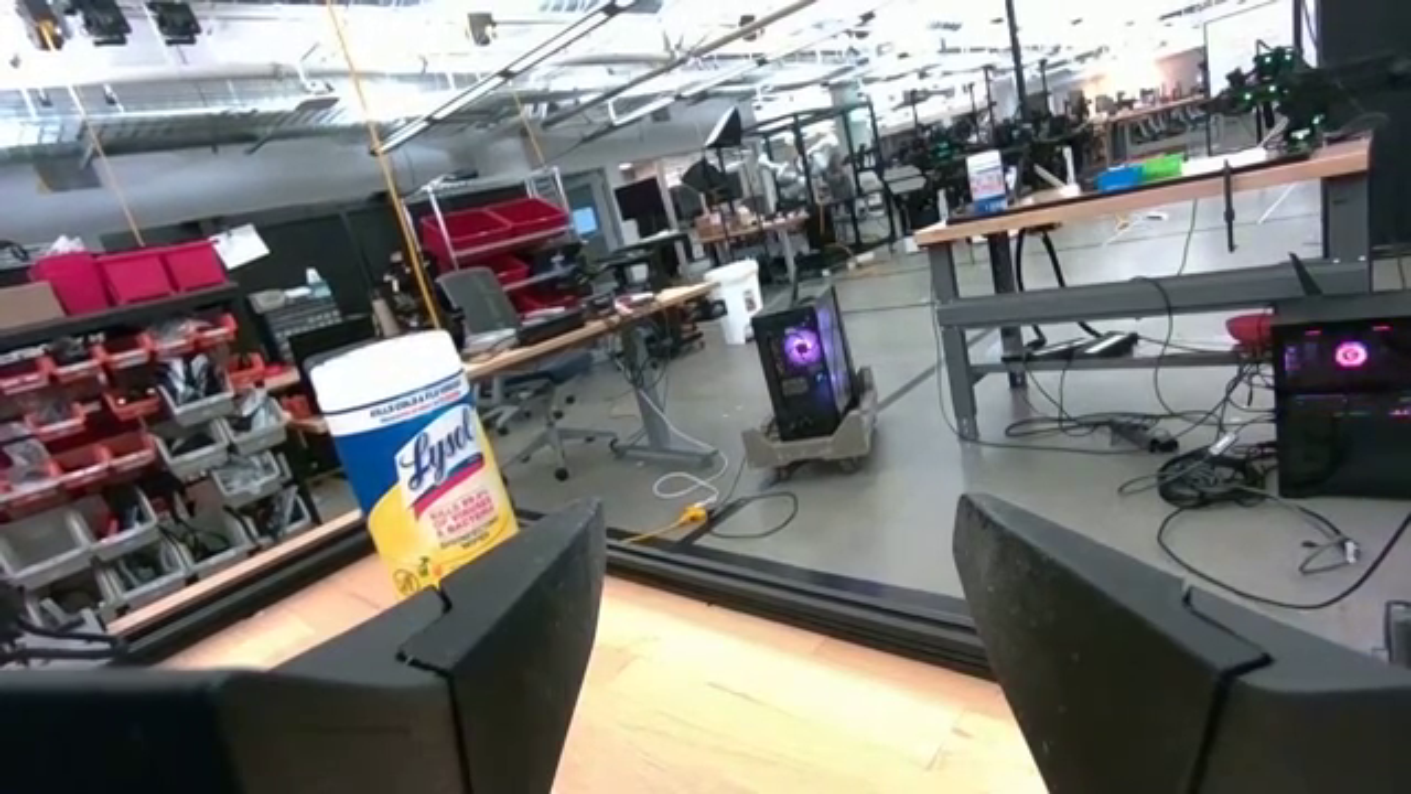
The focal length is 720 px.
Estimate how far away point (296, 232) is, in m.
4.25
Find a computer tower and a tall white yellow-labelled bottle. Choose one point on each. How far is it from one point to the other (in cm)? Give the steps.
Computer tower: at (801, 338), depth ≈ 250.7 cm
Tall white yellow-labelled bottle: at (393, 393), depth ≈ 50.3 cm
Difference in the image plane ≈ 58.2 cm
Depth difference = 250.7 - 50.3 = 200.4 cm
Straight-line distance = sqrt(difference in the image plane^2 + depth difference^2) = sqrt(58.2^2 + 200.4^2) = 208.7 cm
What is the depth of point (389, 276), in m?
4.27
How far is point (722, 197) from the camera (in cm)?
461.7
